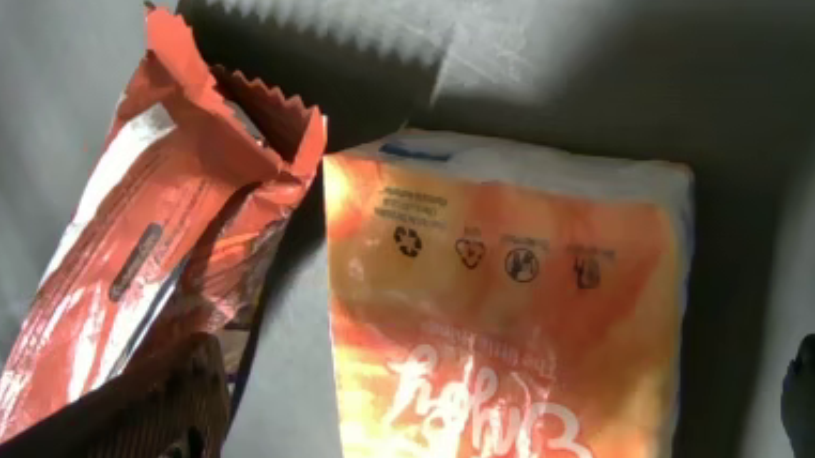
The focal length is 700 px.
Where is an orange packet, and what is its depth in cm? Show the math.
Pixel: (510, 245)
Opposite edges: (332, 321), (679, 321)
Size in the image = 679 − 332 = 347 px
Physical size ≈ 5.0 cm
Depth = focal length × physical size ÷ size in the image = 700 × 5.0 ÷ 347 = 10.1 cm
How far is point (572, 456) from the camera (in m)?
0.096
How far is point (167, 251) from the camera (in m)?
0.107
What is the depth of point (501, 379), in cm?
9.7
